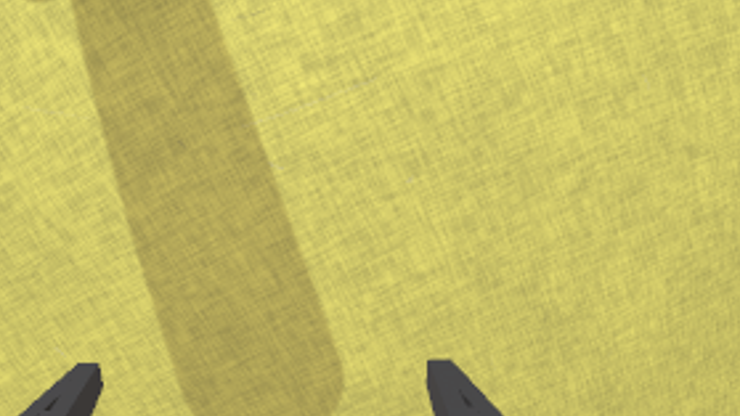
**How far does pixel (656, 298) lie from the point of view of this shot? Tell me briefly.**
314 mm from the camera.

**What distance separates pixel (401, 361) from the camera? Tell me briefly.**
308 mm.

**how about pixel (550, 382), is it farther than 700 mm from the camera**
no

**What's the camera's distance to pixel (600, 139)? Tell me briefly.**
The camera is 288 mm from pixel (600, 139).

